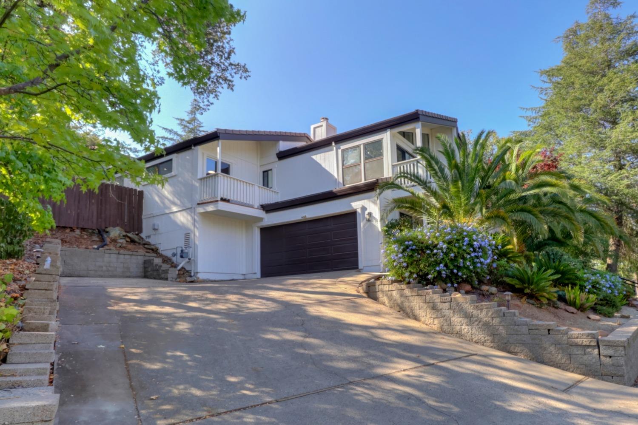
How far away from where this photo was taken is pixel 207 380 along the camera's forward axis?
4.52 meters

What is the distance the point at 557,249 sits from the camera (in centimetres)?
1205

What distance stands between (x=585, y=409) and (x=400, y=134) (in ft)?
39.6

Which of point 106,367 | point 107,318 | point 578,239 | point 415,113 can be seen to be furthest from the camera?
point 415,113

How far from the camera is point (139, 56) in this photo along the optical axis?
19.7 ft

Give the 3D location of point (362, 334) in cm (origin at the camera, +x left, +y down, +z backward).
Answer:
(-73, 204, -657)

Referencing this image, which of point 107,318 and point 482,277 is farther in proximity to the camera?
point 482,277

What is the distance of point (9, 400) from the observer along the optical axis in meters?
2.75

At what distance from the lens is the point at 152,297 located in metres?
8.45

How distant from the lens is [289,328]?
21.9 ft

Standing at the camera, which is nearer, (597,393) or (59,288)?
(597,393)

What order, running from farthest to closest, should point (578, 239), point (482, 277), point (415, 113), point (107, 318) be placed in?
point (415, 113)
point (578, 239)
point (482, 277)
point (107, 318)

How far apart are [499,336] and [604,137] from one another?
1881 cm

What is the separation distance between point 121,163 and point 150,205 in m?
12.4

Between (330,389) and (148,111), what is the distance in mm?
4393

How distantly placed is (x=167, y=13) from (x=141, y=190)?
11804 mm

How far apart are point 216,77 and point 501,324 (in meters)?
13.3

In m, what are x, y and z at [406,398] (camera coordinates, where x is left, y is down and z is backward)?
(-0.99, 2.09, -4.44)

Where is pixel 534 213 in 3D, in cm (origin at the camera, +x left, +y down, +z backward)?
(-560, 4, -1023)

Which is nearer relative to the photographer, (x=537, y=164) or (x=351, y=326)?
(x=351, y=326)

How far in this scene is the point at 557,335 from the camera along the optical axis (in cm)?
616

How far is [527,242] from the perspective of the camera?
1254 centimetres

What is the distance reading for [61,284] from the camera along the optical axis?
30.8ft
